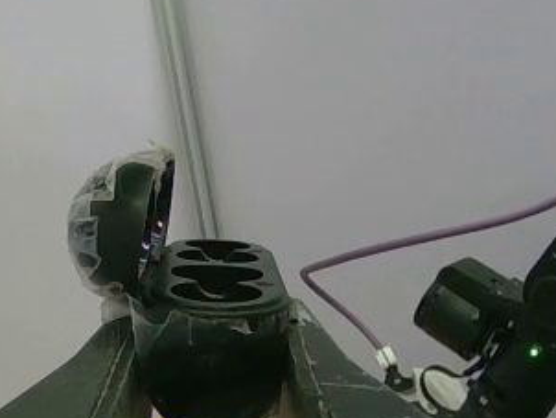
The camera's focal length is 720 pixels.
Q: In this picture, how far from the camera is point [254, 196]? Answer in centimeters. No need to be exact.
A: Depth: 106 cm.
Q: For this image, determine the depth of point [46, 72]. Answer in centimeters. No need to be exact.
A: Point [46, 72] sits about 90 cm away.
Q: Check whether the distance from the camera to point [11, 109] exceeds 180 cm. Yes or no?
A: No
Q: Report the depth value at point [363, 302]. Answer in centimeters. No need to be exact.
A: It's 98 cm away.
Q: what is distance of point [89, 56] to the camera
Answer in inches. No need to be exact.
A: I'd estimate 38 in.
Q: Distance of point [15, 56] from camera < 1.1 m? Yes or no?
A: Yes
